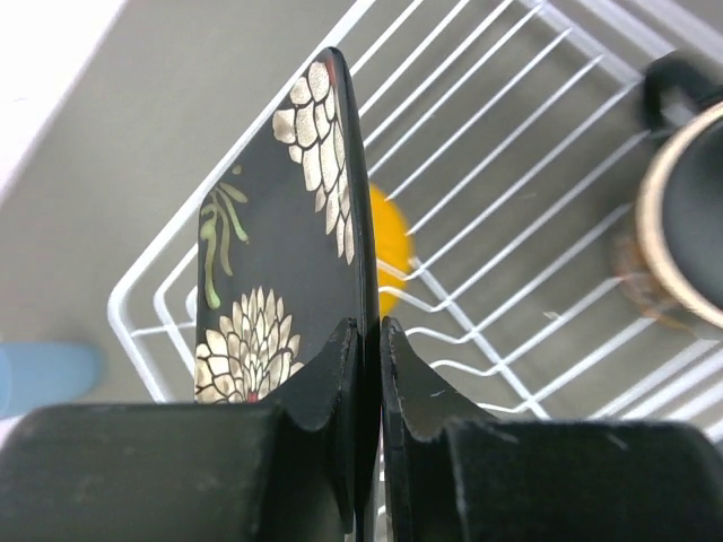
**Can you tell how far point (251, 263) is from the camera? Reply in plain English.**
I'd estimate 25.9 cm.

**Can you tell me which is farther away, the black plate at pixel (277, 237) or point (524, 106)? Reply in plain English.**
Point (524, 106) is further.

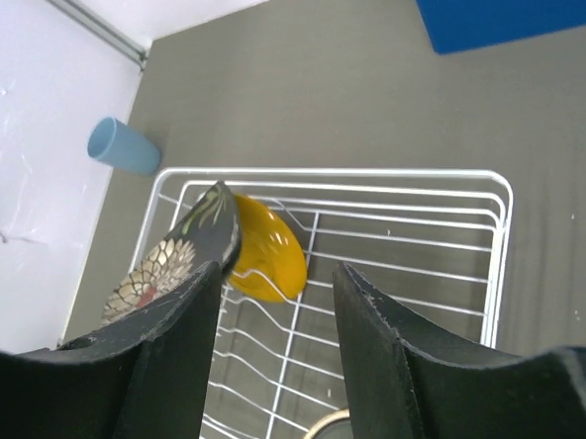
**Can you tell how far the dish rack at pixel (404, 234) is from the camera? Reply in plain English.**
I'd estimate 42.4 cm.

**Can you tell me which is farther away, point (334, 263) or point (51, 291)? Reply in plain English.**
Point (51, 291) is further.

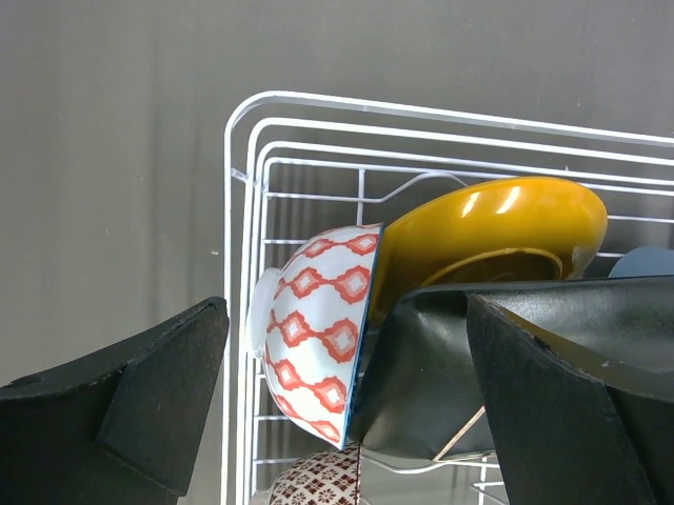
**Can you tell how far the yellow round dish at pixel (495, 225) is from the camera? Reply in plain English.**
I'd estimate 18.9 cm.

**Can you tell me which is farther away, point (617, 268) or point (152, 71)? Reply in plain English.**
Point (617, 268) is further.

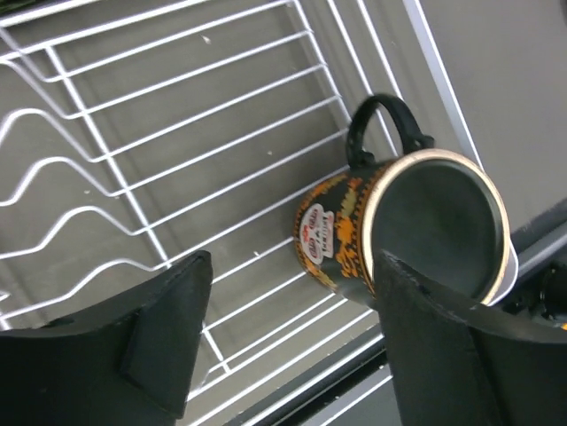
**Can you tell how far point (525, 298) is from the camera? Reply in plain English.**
I'd estimate 38.5 cm.

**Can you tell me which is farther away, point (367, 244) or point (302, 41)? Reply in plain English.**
Point (302, 41) is further.

